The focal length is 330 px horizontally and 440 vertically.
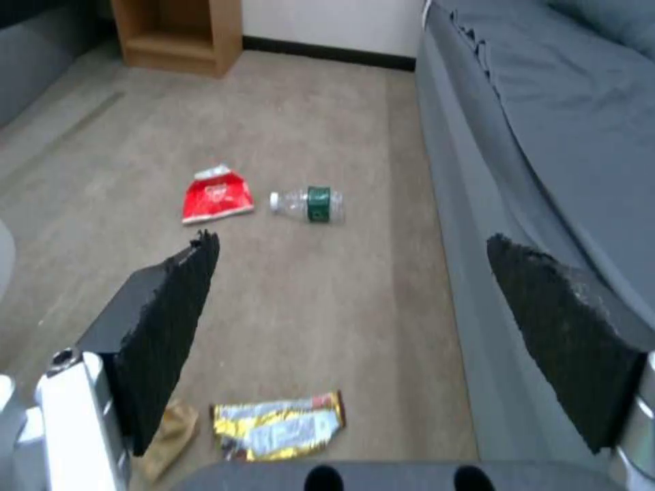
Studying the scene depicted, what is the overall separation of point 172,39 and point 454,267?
4.407 feet

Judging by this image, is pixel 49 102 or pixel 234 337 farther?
pixel 49 102

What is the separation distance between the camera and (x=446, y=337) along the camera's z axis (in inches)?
25.14

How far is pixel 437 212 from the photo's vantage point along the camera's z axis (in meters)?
0.89

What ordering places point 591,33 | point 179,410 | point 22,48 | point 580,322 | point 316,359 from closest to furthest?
1. point 580,322
2. point 179,410
3. point 316,359
4. point 591,33
5. point 22,48

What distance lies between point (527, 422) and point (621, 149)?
1.041ft

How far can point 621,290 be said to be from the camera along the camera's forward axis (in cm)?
27.9

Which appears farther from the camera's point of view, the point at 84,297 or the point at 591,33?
the point at 591,33

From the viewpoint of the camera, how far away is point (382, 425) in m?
0.53

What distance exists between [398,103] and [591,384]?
4.411ft

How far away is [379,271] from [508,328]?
1.156ft

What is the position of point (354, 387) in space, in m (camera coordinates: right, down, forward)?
(0.043, 0.181, 0.561)

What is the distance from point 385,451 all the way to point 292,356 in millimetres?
194

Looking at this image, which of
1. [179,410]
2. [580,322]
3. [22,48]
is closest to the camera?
[580,322]

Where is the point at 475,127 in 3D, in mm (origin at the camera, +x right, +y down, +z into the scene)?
(254, -154, 573)

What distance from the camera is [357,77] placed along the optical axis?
147.2 cm

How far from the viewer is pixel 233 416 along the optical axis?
1.633 ft

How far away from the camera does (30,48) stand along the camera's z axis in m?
1.05

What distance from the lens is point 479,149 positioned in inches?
21.23

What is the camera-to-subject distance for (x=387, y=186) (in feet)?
3.11

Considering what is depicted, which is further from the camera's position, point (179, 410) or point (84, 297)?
point (84, 297)

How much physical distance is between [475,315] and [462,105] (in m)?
0.32

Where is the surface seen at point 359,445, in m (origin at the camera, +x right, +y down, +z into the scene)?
(0.047, 0.229, 0.502)
